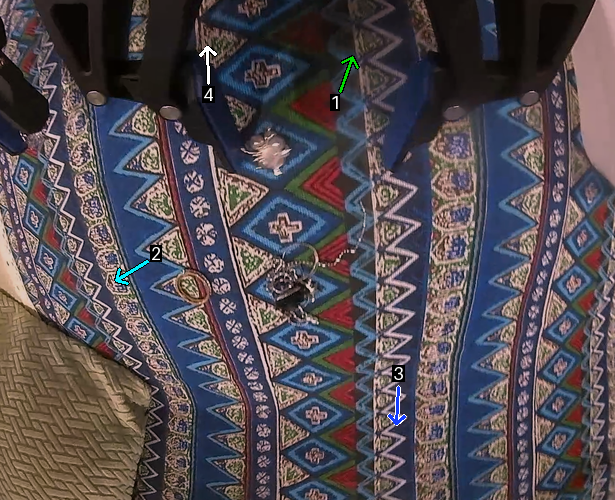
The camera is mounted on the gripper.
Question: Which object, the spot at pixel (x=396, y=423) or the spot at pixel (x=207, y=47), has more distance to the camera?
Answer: The spot at pixel (x=396, y=423).

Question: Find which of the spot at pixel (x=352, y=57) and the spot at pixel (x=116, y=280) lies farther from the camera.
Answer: The spot at pixel (x=116, y=280).

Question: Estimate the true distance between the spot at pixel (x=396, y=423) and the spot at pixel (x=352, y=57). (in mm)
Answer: 224 millimetres.

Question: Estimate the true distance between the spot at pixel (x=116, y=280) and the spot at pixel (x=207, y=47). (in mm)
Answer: 150 millimetres.

